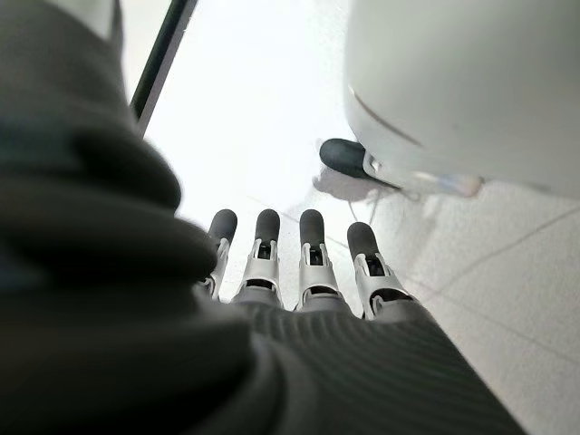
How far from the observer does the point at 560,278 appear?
42.4 centimetres

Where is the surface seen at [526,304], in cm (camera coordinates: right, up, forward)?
(42.6, -13.8, 43.1)

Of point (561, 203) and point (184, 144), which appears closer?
point (561, 203)

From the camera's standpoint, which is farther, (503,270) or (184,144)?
(184,144)

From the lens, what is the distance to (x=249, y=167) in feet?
1.845

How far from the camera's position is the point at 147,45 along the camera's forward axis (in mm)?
515

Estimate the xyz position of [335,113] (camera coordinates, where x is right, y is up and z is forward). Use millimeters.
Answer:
(131, 199, 504)

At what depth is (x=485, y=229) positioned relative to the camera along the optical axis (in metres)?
0.435

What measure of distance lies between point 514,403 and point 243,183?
62.2 centimetres

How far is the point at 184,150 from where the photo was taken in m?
0.604

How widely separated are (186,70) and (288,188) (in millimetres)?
351

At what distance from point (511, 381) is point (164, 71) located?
89.0cm

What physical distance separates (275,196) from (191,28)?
0.411 m

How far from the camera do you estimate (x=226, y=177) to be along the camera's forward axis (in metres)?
0.579

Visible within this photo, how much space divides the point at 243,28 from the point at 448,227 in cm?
54.6

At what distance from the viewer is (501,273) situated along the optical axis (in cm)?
43.4

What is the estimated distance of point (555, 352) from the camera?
42.8cm

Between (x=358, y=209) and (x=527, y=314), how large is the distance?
0.318 meters

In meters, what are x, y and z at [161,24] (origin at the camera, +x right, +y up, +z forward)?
(-0.204, 0.382, 0.526)

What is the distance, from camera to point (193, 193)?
1.975 feet
